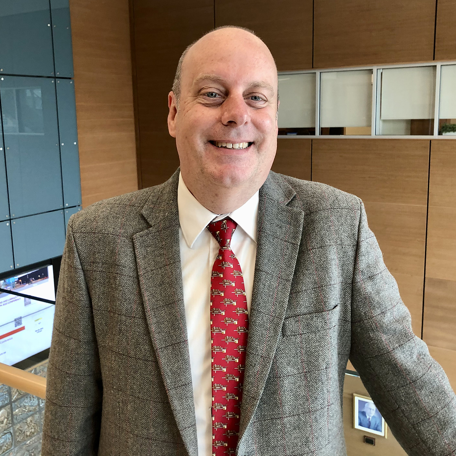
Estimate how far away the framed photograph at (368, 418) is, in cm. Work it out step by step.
Edge pixels: (353, 393), (386, 437)
Actual size ≈ 15.6 cm
Size in the image = √((386 - 353)² + (437 - 393)²) = 55 px
Focal length ≈ 470 px
Depth = focal length × actual size / size in the image = 470 × 15.6 / 55 = 133.3 cm
